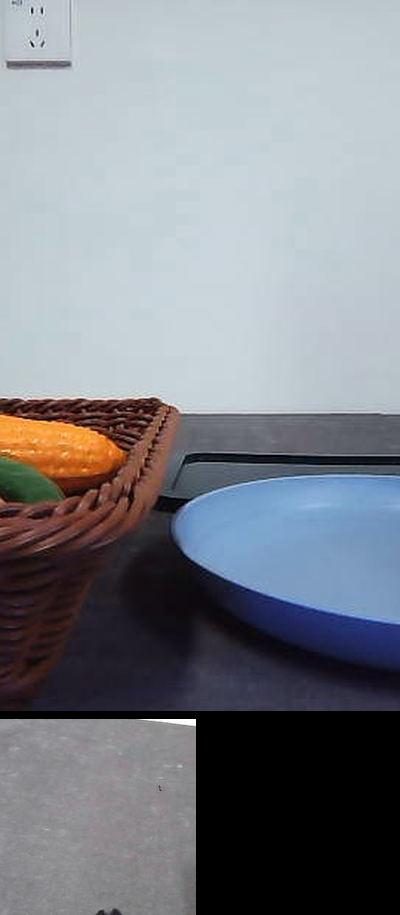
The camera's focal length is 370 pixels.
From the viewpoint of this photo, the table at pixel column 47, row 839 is 36.5 cm away.
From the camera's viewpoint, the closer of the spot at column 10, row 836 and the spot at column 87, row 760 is the spot at column 10, row 836.
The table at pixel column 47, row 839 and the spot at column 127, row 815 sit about 10.1 cm from each other.
